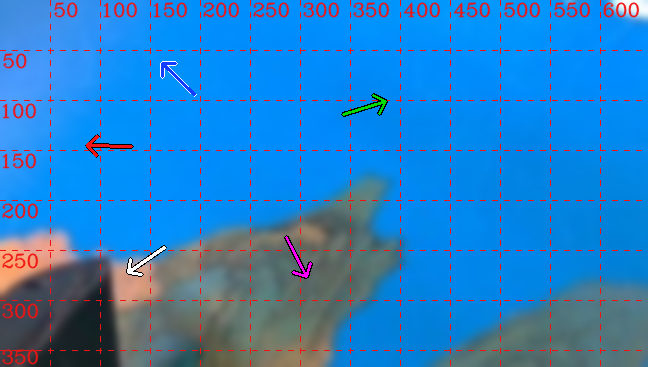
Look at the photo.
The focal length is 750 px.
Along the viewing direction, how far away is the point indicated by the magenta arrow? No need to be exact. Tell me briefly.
Depth: 0.10 m.
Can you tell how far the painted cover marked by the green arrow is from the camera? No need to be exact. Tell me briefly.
Estimated at 0.10 m.
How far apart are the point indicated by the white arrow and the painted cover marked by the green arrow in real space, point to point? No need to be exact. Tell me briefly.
Somewhere around 0.04 m.
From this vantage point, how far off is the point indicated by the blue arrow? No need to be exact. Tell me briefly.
About 0.13 m from the camera.
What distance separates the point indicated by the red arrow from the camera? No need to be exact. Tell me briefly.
0.13 m or so.
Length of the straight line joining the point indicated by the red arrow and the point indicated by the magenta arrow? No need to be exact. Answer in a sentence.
It comes to 0.05 m.
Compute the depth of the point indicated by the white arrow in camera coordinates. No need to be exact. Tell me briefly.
Roughly 0.11 m from the viewpoint.
